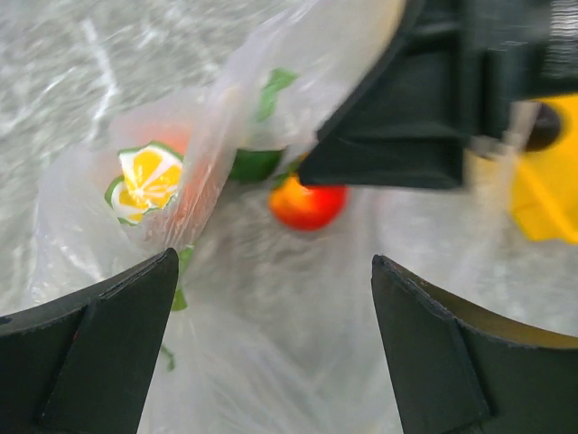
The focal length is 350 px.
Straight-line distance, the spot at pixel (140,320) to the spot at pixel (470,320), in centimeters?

approx 9.6 cm

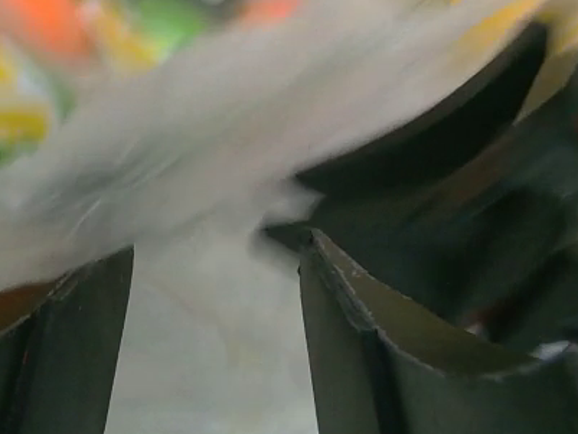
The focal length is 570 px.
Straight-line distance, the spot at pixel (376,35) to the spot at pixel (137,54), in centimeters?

approx 19.3 cm

